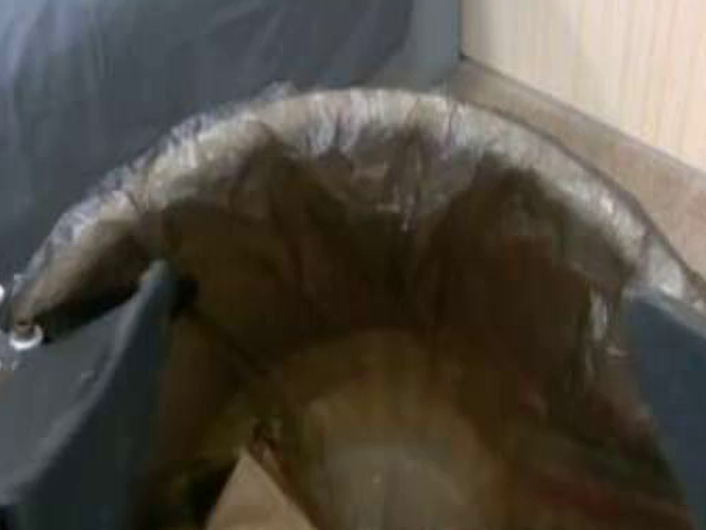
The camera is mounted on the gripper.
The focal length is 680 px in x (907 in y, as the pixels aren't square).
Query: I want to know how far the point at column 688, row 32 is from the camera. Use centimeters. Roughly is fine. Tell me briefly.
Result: Depth: 75 centimetres.
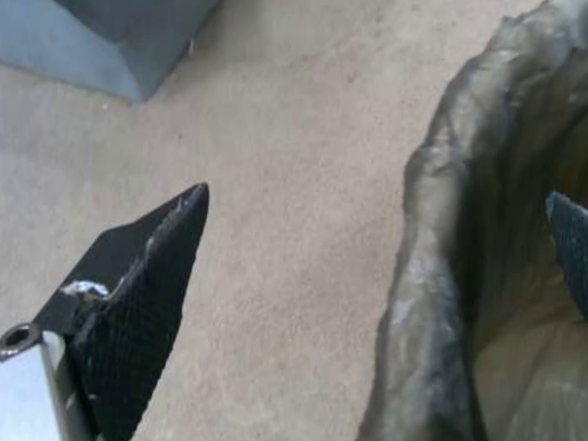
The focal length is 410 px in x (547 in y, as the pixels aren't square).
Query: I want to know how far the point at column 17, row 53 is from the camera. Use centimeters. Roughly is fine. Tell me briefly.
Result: Depth: 60 centimetres.
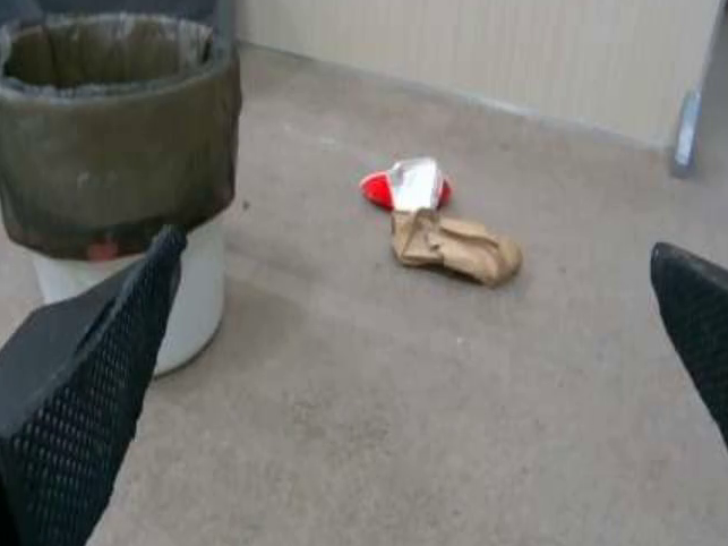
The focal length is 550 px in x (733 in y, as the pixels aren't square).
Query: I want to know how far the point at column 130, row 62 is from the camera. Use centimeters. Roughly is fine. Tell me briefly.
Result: Depth: 70 centimetres.
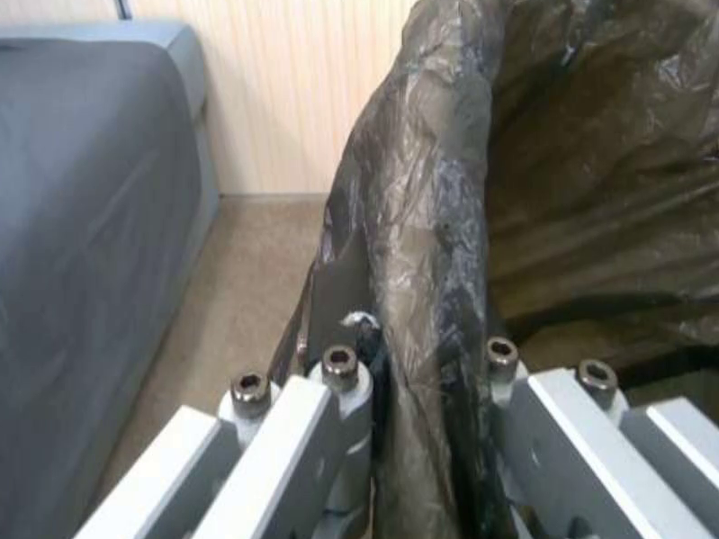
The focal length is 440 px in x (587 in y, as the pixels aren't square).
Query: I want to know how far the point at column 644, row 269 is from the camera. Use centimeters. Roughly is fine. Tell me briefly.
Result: Depth: 22 centimetres.
